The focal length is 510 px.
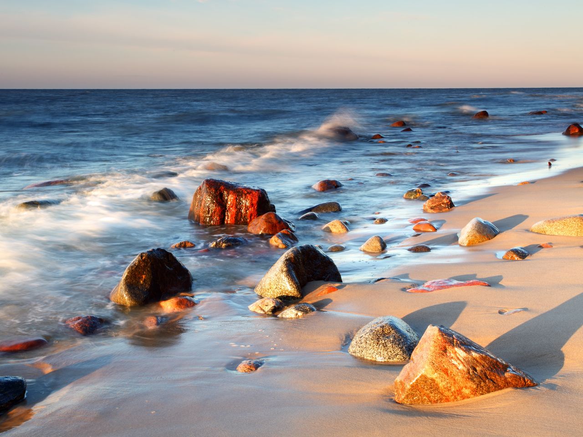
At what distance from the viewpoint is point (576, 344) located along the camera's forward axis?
7.95ft

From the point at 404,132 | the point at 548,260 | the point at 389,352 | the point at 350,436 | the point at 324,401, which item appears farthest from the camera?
the point at 404,132

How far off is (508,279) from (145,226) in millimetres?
4908

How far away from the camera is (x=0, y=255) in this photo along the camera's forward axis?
542 cm

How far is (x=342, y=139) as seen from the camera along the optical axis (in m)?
19.5

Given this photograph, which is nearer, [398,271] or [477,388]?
[477,388]

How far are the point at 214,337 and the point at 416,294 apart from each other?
142 cm

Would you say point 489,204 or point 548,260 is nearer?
point 548,260

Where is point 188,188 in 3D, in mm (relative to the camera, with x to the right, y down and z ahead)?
(-1991, -578, 9805)

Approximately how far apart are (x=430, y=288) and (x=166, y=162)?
11006 mm

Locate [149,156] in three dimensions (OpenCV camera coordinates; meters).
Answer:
(-4.13, -1.79, 14.68)

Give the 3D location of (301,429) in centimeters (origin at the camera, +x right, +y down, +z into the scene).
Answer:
(4, 82, 196)

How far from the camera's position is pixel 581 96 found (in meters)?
59.3

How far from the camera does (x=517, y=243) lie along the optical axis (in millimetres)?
4719

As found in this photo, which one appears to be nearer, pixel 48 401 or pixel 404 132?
pixel 48 401

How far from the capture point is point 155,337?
11.2ft

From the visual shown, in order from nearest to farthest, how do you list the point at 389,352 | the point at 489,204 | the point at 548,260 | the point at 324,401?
the point at 324,401, the point at 389,352, the point at 548,260, the point at 489,204

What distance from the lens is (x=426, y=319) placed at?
10.3 feet

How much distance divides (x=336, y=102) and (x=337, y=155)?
3528cm

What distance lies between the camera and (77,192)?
30.0 ft

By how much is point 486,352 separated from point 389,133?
20759 mm

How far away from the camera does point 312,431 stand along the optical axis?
1940 millimetres

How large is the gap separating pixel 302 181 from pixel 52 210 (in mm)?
5047
